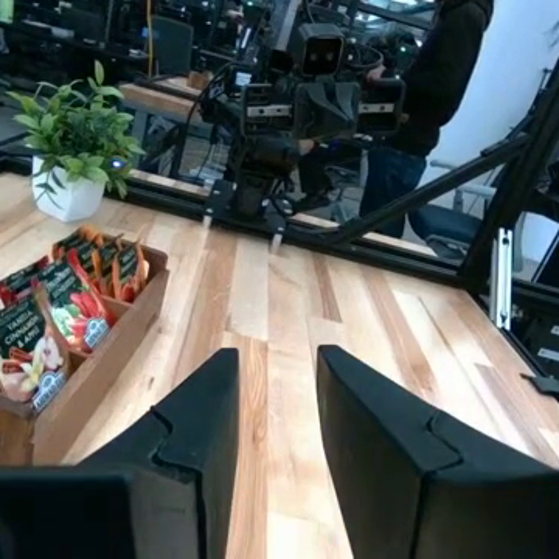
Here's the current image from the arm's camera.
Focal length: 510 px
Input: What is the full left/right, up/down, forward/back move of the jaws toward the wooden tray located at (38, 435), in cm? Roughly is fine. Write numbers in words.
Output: Left: eleven centimetres, down: ten centimetres and forward: twelve centimetres.
